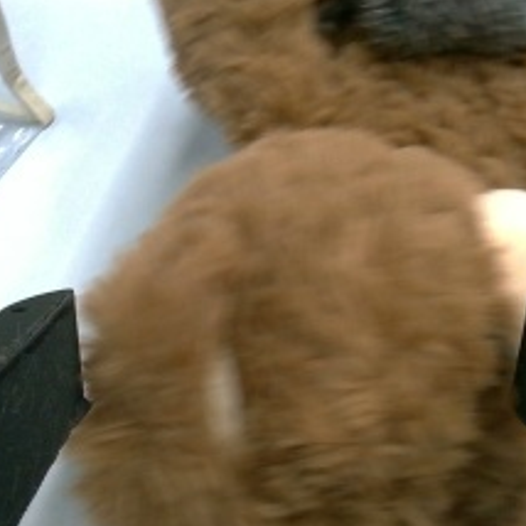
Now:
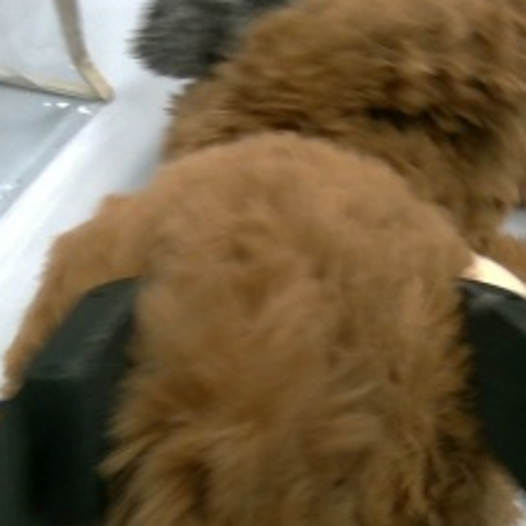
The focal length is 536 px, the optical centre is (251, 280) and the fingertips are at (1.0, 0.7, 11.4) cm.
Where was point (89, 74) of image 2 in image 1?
[24, 94]
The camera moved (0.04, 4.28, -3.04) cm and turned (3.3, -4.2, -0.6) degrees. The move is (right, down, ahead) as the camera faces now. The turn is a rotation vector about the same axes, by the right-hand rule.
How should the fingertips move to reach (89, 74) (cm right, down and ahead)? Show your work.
In image 1: (24, 94)
Lens distortion: small
Without the rotation = (24, 94) rotated by (-3.3, 4.2, 0.6) degrees = (74, 130)
Disparity in y = 130 - 74 = 56 px
Pixels from centre = 130 - 280 = -150 px
Depth = (focal length × move down - pixels from centre × move ahead) / disparity = (536 × 4.28 - (-150) × (-3.04)) / 56 = (2294.08 - 456) / 56 = 1838.08 / 56 = 32.8 cm
Right of the camera = (x - centre x) × depth / focal length = (89 - 251) × 32.8 / 536 = -9.9 cm
Down from the camera = (y - centre y) × depth / focal length = (74 - 280) × 32.8 / 536 = -12.6 cm
Offset = (right, down, depth) - fingertips = (-9.9, -12.6, 32.8) - (1.0, 0.7, 11.4) = (-10.9, -13.3, 21.4) cm
Would closing now pinch that exact spot? no
